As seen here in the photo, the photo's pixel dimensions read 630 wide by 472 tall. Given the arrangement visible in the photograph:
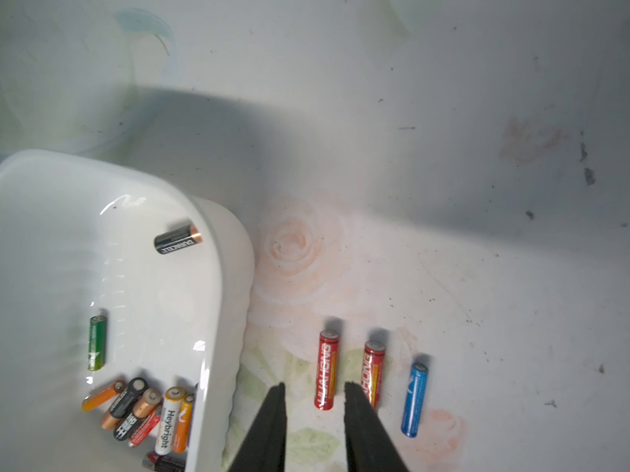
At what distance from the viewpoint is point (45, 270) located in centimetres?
18.6

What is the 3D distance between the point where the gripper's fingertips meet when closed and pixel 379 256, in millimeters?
101

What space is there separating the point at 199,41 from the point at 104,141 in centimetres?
10.8

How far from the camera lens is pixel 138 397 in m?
0.211

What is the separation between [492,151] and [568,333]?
109 millimetres

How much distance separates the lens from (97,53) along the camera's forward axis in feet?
0.672

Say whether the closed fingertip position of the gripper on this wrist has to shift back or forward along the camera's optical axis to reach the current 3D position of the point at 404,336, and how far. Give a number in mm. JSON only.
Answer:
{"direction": "forward", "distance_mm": 82}

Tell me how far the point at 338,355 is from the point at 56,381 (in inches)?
9.18

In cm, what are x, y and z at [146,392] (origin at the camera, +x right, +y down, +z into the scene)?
(-13.8, 12.0, 20.9)

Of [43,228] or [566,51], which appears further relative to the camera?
[43,228]

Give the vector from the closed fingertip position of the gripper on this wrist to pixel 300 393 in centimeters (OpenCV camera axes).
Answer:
(-0.8, 5.6, 9.9)

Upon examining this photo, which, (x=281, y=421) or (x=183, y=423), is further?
(x=183, y=423)

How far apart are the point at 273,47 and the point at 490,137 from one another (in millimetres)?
145

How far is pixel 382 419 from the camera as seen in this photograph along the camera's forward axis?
0.183 meters

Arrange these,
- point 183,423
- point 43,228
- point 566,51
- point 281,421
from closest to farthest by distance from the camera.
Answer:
point 281,421 → point 566,51 → point 43,228 → point 183,423

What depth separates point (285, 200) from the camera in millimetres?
184

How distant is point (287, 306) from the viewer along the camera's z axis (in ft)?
0.622

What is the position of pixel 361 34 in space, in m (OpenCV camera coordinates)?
(0.028, -0.116, 0.167)

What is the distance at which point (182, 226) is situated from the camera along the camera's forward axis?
200 millimetres

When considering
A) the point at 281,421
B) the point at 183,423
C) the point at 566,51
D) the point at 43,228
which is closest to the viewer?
the point at 281,421

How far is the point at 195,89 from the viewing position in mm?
191

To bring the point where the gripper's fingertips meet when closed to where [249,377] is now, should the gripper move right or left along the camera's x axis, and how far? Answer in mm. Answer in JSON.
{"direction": "left", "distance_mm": 48}

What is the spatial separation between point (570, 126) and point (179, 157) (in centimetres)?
24.6

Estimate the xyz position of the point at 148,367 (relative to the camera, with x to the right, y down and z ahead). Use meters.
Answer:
(-0.141, 0.104, 0.216)

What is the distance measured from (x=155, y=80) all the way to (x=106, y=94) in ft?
0.155

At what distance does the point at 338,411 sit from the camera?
0.617ft
